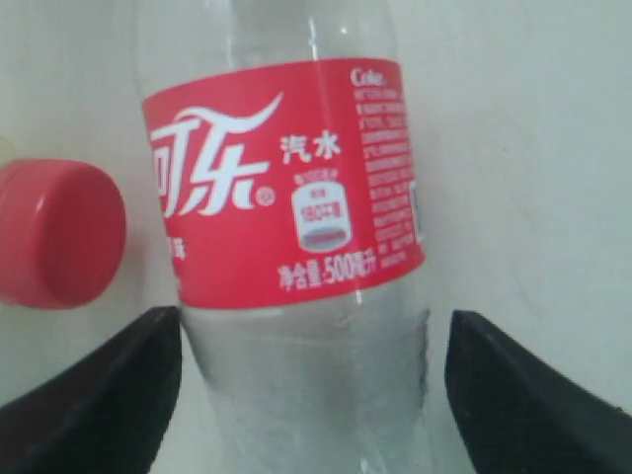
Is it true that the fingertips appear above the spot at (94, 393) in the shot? yes
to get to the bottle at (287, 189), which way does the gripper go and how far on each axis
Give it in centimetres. left: 0.6 cm, up: 4.6 cm, back: 1.8 cm
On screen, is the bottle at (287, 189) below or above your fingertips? above
